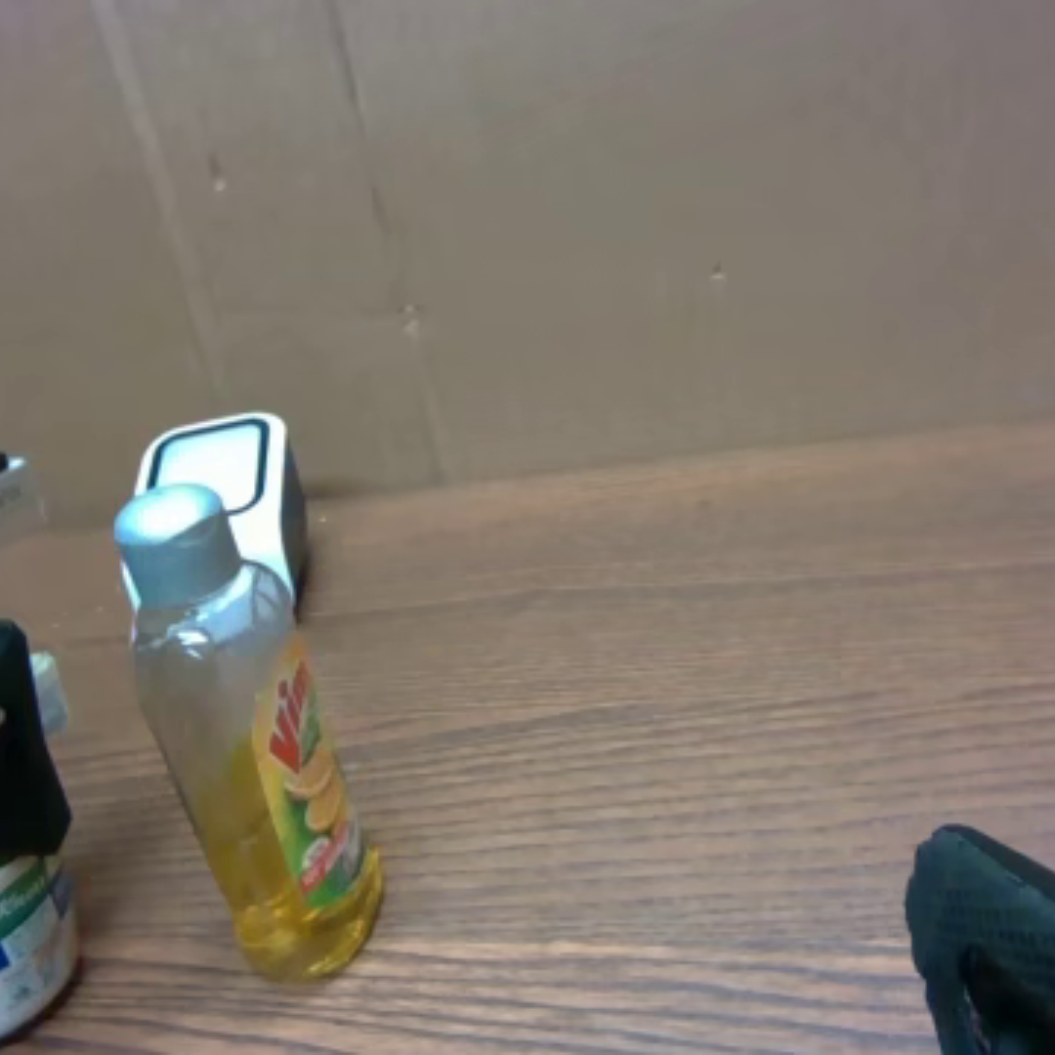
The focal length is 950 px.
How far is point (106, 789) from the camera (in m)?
0.425
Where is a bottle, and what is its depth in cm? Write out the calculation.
Position in the image: (221, 669)
Edges: (164, 757), (316, 706)
Apparent span = √((316 - 164)² + (757 - 706)²) = 160 px
Physical span ≈ 4.7 cm
Depth = focal length × physical span / apparent span = 950 × 4.7 / 160 = 27.9 cm
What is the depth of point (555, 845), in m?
0.342
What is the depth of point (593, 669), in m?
0.433
